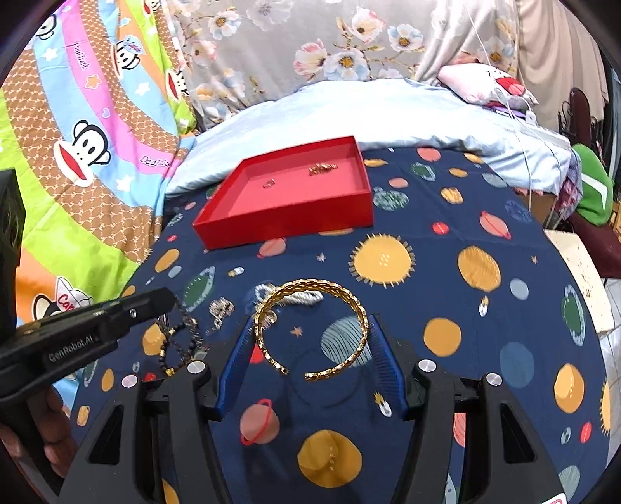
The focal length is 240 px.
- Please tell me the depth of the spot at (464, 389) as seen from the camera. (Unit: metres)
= 0.063
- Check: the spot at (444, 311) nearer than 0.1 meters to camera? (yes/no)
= No.
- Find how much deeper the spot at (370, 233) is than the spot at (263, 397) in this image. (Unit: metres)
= 0.104
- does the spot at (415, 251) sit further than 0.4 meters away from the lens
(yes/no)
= No.
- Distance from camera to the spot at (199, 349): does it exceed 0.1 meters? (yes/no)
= Yes.
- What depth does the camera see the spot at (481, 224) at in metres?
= 0.249
